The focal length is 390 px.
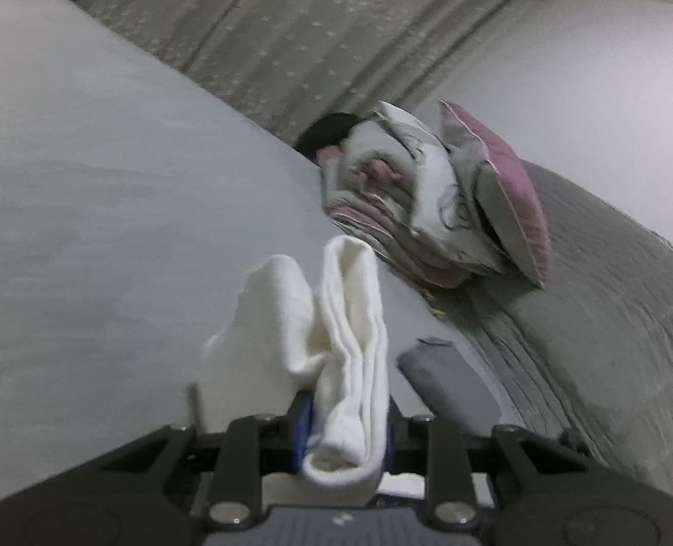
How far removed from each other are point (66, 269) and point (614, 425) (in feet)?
3.128

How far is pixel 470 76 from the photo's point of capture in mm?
2164

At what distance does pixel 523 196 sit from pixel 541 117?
99.9 cm

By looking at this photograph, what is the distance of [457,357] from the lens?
66.2 cm

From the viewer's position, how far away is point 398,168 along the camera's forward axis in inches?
40.37

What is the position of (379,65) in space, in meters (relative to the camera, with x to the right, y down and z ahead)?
(0.260, -1.304, 2.164)

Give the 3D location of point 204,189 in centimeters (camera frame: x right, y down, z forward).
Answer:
(-20.5, -13.4, 57.5)

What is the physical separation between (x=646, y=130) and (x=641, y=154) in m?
0.143

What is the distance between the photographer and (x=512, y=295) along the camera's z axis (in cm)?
102.8

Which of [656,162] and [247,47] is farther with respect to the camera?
[247,47]

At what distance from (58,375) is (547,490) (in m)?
0.255

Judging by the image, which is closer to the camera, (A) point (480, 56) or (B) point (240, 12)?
(B) point (240, 12)

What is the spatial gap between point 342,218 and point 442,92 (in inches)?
69.34

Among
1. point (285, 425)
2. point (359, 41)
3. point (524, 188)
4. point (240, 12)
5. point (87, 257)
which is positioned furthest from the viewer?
point (359, 41)

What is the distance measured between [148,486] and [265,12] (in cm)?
240.9

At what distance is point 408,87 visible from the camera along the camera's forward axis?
225.9 cm

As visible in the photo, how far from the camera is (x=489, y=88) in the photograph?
1.944 meters

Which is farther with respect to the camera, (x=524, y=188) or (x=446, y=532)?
(x=524, y=188)

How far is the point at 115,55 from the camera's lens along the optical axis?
81.7 cm

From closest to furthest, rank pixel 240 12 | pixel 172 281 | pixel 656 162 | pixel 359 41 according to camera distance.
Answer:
1. pixel 172 281
2. pixel 656 162
3. pixel 240 12
4. pixel 359 41

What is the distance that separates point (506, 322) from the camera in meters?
1.001

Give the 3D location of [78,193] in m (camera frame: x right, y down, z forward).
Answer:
(-0.270, -0.091, 0.336)

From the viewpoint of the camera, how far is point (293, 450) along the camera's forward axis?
0.095m
